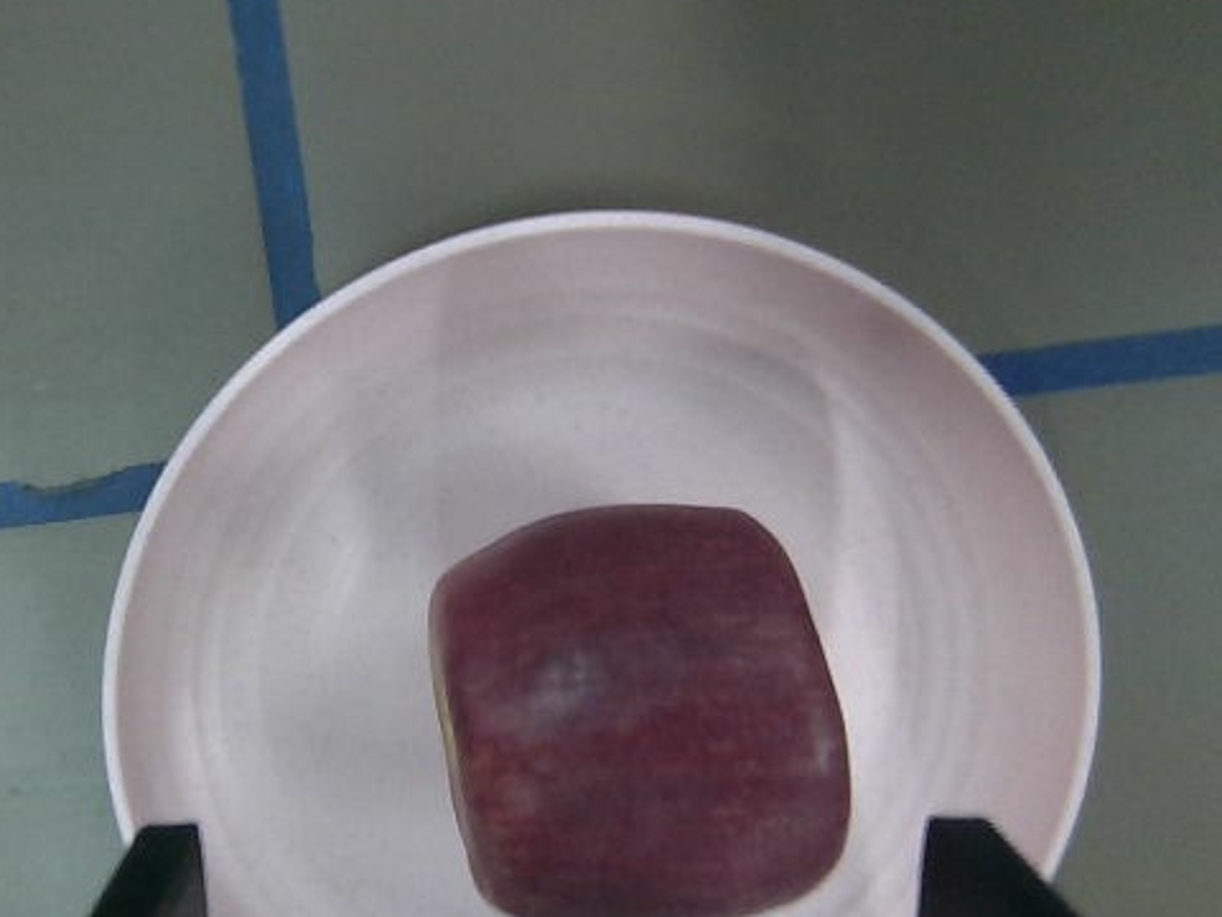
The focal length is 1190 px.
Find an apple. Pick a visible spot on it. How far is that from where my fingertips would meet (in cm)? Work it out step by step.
Where the fingertips would meet: at (559, 858), depth: about 15.9 cm
Apple: at (642, 711), depth: about 17.2 cm
Forward = object depth - fingertip depth = 17.2 - 15.9 = 1.3 cm
Right of the fingertips: about 1.3 cm
Down from the fingertips: about -1.8 cm
Straight-line distance = sqrt(forward^2 + right^2 + down^2) = sqrt(1.3^2 + 1.3^2 + (-1.8)^2) = 2.6 cm
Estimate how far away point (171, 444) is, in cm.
24.5
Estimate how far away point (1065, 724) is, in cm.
23.7
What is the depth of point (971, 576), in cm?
24.1
